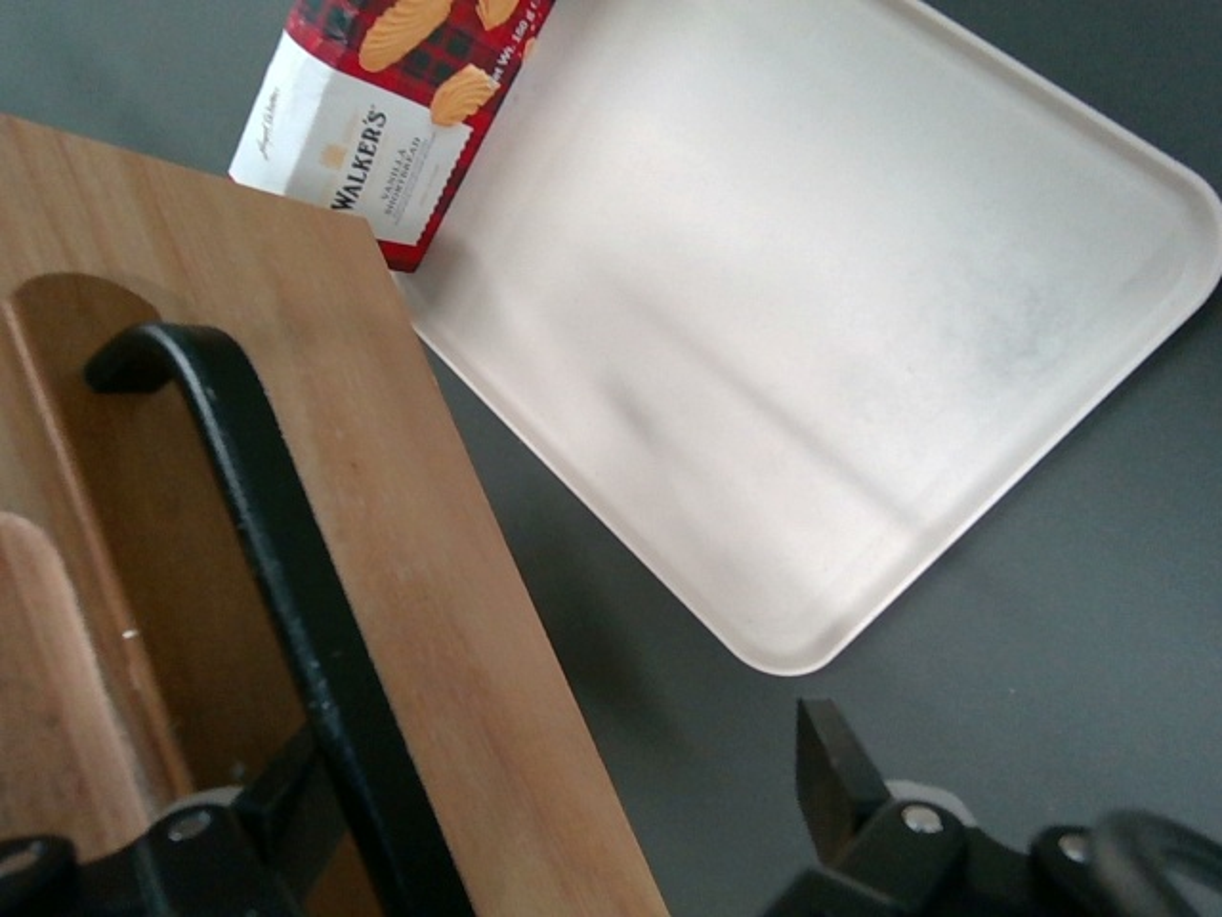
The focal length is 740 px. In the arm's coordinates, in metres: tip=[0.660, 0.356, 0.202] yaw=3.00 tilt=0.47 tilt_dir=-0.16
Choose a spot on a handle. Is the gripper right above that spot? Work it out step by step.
Handle: pixel (289, 554)
Spot straight below the gripper: (573, 712)
Gap right in the picture ≈ -0.027 m
Gap up in the picture ≈ 0.042 m
Picture right, in the arm's axes = (cos(yaw), sin(yaw)) = (cos(3.00), sin(3.00)) = (-0.990, 0.141)
Picture up, in the arm's axes = (-sin(yaw), cos(yaw)) = (-0.141, -0.990)
Move = gap right × picture right + gap up × picture up = -0.027 × (-0.990, 0.141) + 0.042 × (-0.141, -0.990) = (0.021, -0.045) m
New position = tip + move = (0.660, 0.356) + (0.021, -0.045) = (0.681, 0.311) m
Distance to move = √(0.021² + (-0.045)²) = 0.050 m
Lined up (within 0.02 m)? 0.050 ≥ 0.02, so no
